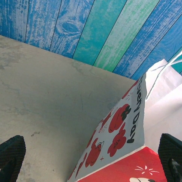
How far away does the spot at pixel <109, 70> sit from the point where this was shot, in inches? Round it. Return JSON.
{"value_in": 26}
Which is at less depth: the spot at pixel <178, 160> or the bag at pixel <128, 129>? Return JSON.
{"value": "spot at pixel <178, 160>"}
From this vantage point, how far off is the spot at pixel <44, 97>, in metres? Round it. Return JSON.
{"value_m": 0.44}
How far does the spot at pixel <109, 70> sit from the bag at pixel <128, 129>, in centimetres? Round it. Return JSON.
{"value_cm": 50}
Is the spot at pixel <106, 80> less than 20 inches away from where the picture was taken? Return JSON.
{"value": false}
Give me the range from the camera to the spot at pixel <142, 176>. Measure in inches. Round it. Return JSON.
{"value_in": 7}
